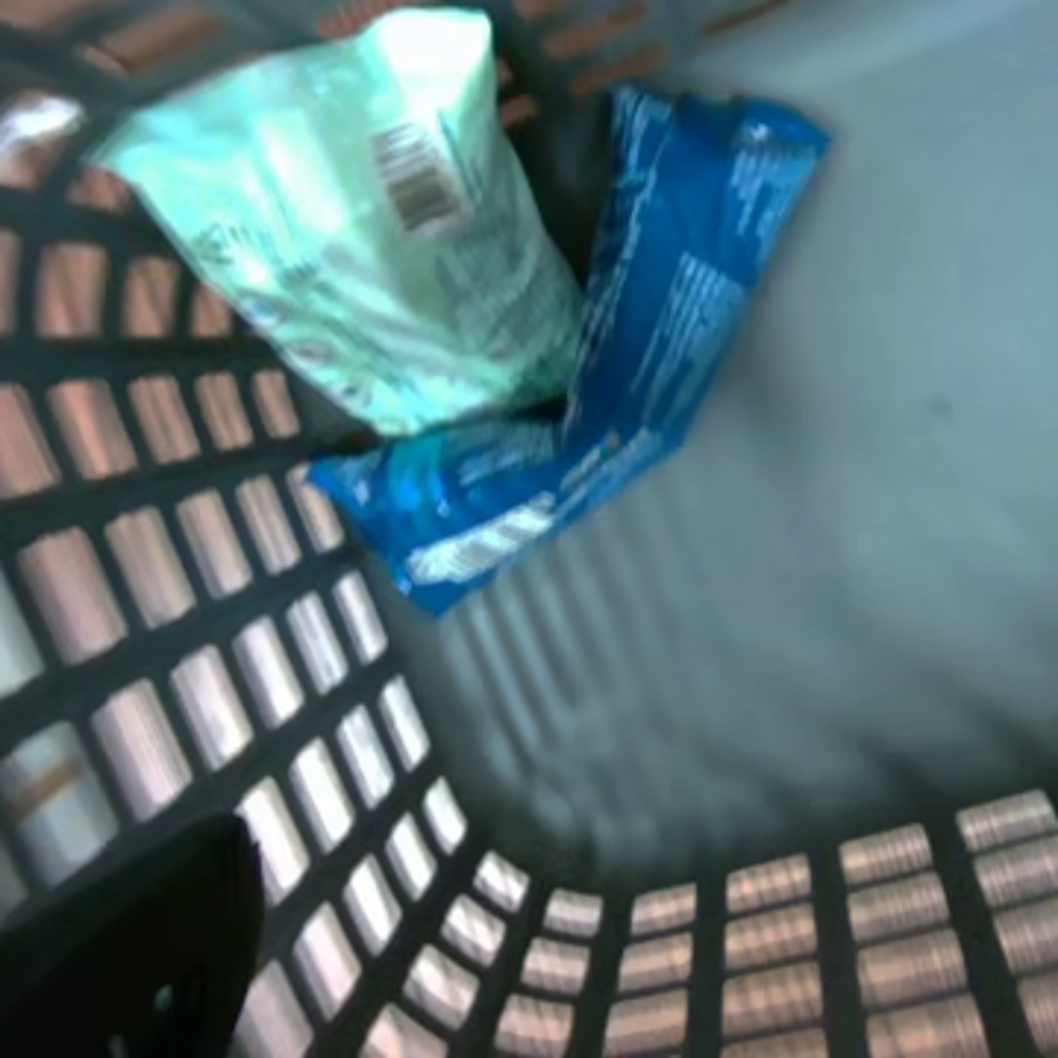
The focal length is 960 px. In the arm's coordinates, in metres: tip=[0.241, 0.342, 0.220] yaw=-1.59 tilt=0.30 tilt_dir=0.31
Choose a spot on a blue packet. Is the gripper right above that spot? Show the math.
Blue packet: at (456, 495)
Spot straight below the gripper: (737, 531)
Error right in the image ≈ -0.073 m
Error up in the image ≈ 0.015 m
Image right, in the arm's axes = (cos(yaw), sin(yaw)) = (cos(-1.59), sin(-1.59)) = (-0.019, -1.000)
Image up, in the arm's axes = (-sin(yaw), cos(yaw)) = (1.000, -0.019)
Move = error right * image right + error up * image up = -0.073 * (-0.019, -1.000) + 0.015 * (1.000, -0.019) = (0.016, 0.073) m
Target = tip + move = (0.241, 0.342) + (0.016, 0.073) = (0.257, 0.415) m
Distance to move = sqrt(0.016^2 + 0.073^2) = 0.075 m
Lined up (within 0.02 m)? 0.075 >= 0.02, so no
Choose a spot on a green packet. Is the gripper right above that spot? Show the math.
Green packet: at (327, 177)
Spot straight below the gripper: (737, 531)
Error right in the image ≈ -0.085 m
Error up in the image ≈ 0.087 m
Image right, in the arm's axes = (cos(yaw), sin(yaw)) = (cos(-1.59), sin(-1.59)) = (-0.019, -1.000)
Image up, in the arm's axes = (-sin(yaw), cos(yaw)) = (1.000, -0.019)
Move = error right * image right + error up * image up = -0.085 * (-0.019, -1.000) + 0.087 * (1.000, -0.019) = (0.089, 0.083) m
Target = tip + move = (0.241, 0.342) + (0.089, 0.083) = (0.330, 0.425) m
Distance to move = sqrt(0.089^2 + 0.083^2) = 0.122 m
Lined up (within 0.02 m)? 0.122 >= 0.02, so no
